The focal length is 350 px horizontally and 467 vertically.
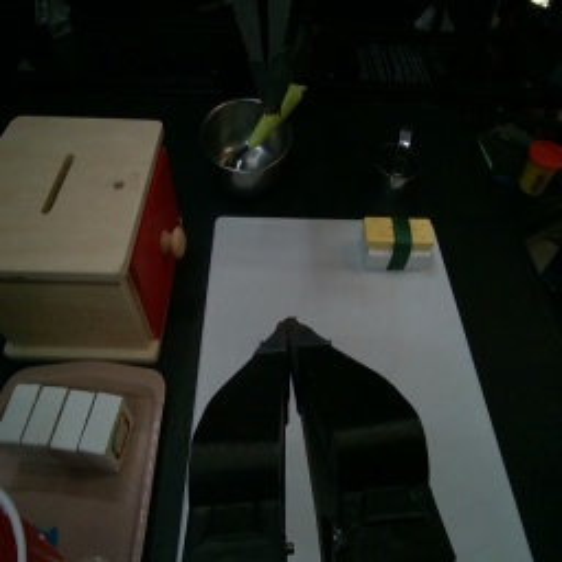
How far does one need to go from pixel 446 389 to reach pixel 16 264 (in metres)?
0.367

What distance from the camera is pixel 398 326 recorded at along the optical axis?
1.112ft

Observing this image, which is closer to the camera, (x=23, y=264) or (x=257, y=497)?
(x=257, y=497)

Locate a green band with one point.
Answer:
(398, 235)

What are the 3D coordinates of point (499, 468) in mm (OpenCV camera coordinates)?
(184, 117, 288)

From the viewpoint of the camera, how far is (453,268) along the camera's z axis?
1.274 ft

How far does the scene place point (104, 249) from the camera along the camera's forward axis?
27.2cm

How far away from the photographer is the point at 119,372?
1.042 feet

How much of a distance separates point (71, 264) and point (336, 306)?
0.236 metres

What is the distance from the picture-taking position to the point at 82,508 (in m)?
0.261

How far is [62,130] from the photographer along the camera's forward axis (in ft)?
1.136

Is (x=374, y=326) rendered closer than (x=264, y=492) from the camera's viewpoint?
No

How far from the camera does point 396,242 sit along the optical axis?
364mm

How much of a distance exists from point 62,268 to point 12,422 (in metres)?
0.099

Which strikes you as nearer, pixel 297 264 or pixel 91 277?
pixel 91 277

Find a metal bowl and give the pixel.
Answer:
(249, 135)

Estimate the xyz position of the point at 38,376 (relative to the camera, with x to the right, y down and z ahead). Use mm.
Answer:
(-223, 64, 311)

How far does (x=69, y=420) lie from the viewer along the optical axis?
26.7 cm

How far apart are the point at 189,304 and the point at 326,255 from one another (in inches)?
5.93
